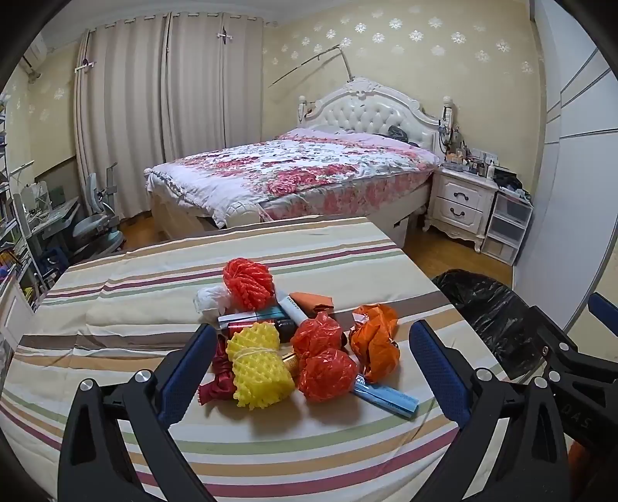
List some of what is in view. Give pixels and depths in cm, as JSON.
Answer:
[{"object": "striped tablecloth", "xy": [155, 301], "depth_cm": 29.1}]

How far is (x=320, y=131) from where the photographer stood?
2287 mm

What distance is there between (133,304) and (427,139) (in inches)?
92.43

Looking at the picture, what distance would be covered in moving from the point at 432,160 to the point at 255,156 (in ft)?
4.01

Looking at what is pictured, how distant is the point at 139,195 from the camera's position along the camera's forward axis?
7.087 ft

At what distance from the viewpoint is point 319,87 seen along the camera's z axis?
2.38 meters

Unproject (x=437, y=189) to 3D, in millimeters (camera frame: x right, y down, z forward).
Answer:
(990, -554, 1636)

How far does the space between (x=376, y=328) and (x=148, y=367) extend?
9.89 inches

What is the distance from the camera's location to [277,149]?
1.62m

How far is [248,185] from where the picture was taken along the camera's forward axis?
2.307 feet

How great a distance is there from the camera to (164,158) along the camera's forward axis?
7.203 ft

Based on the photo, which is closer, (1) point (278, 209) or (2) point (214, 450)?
(2) point (214, 450)

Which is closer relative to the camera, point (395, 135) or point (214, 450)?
point (214, 450)

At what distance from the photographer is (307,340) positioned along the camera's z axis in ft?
0.64

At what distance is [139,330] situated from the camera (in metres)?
0.24

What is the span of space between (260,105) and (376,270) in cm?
339.8

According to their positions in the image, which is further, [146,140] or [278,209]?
[146,140]

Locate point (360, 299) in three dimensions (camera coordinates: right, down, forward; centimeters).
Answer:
(6.2, 5.2, 29.9)
